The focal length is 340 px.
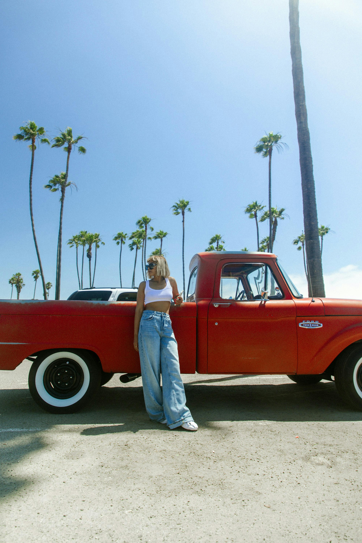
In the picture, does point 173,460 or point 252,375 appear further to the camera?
point 252,375

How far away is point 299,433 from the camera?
344 centimetres

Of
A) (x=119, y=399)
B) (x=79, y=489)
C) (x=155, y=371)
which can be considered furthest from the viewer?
(x=119, y=399)

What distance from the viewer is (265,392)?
531cm

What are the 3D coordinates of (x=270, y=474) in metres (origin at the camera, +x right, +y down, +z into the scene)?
(0.67, 1.53, 2.56)

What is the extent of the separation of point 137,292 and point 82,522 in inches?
116

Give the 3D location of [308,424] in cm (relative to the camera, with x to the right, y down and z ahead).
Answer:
(140, 168, 372)

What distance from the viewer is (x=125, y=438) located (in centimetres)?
326

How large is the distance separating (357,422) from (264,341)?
131 centimetres

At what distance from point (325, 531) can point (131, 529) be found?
42.8 inches

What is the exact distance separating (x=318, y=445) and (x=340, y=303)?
5.93 ft

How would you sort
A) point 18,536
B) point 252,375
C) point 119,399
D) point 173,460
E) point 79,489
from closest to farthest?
point 18,536 → point 79,489 → point 173,460 → point 119,399 → point 252,375

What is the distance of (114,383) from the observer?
6145 millimetres

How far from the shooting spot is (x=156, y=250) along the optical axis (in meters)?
50.5

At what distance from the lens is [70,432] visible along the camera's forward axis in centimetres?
340

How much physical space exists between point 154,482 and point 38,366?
217 cm

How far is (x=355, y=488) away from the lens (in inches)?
93.5

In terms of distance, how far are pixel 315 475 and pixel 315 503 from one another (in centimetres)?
42

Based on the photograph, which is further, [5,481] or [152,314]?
[152,314]

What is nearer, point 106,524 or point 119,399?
point 106,524

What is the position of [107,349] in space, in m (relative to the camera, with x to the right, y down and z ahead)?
(-0.87, 0.92, 4.01)

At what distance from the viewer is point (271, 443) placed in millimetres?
3188

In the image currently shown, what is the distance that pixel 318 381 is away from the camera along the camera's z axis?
5887mm
